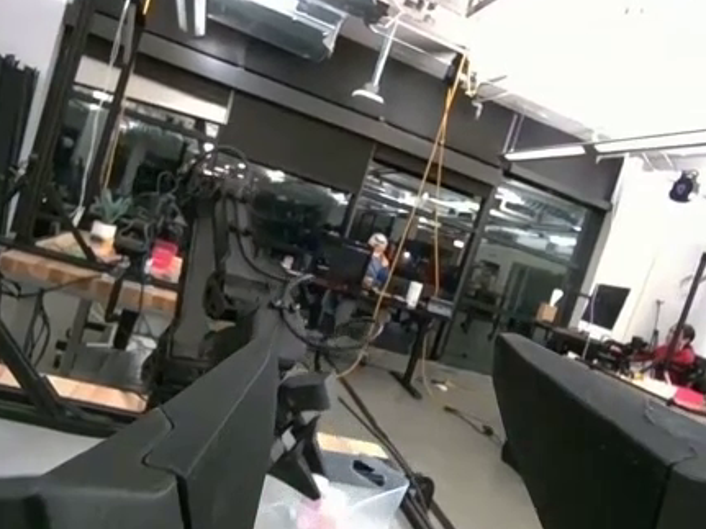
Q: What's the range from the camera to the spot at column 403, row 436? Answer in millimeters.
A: About 3597 mm.
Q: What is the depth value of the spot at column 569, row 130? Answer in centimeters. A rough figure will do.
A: It's 485 cm away.
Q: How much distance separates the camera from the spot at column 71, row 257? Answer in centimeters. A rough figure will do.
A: 173 cm from the camera.
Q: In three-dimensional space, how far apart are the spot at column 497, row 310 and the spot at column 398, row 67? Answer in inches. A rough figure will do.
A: Around 95 in.
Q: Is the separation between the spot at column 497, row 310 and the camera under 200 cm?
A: nope
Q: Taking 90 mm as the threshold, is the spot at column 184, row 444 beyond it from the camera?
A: nope
